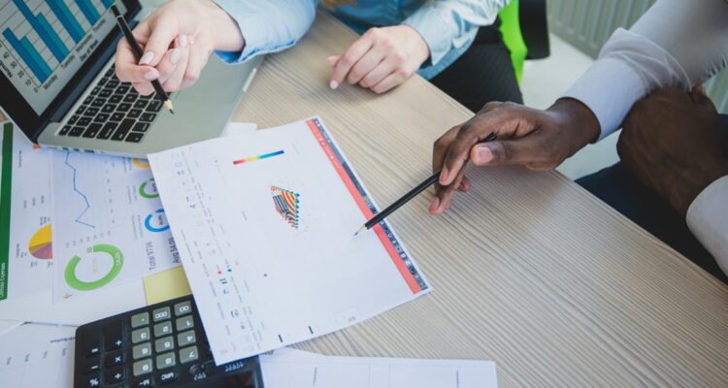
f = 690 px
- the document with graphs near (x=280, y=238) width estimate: 24 cm.
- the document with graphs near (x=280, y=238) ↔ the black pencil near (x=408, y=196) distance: 14 cm.
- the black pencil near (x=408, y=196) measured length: 18 cm.
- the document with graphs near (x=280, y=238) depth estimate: 73 cm.
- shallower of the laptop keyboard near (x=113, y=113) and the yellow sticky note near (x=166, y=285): The yellow sticky note.
